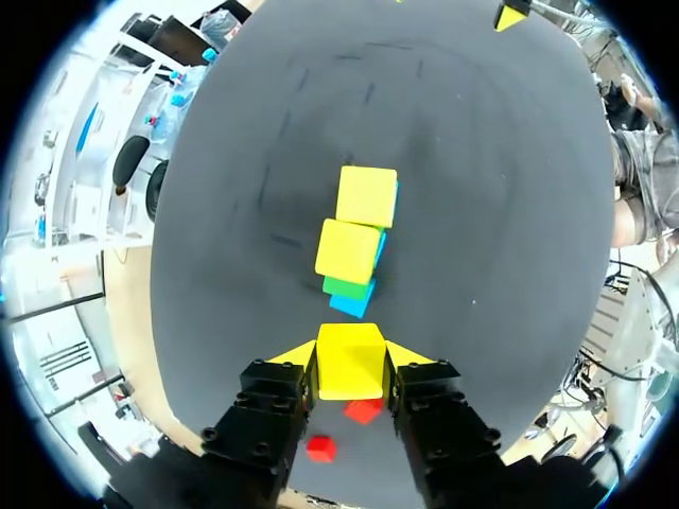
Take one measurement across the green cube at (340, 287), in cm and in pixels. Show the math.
Physical span ≈ 3.1 cm
Opposite edges: (322, 285), (366, 292)
Apparent span = √((366 − 322)² + (292 − 285)²) = 45 px
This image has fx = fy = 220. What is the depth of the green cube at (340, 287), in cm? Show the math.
Depth = focal length × physical span ÷ apparent span = 220 × 3.1 ÷ 45 = 15.2 cm
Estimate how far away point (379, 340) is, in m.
0.10
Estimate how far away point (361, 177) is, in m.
0.12
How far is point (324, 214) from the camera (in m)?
0.21
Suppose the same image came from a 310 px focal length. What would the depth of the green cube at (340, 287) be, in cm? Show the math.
Depth = focal length × physical span ÷ apparent span = 310 × 3.1 ÷ 45 = 21.4 cm
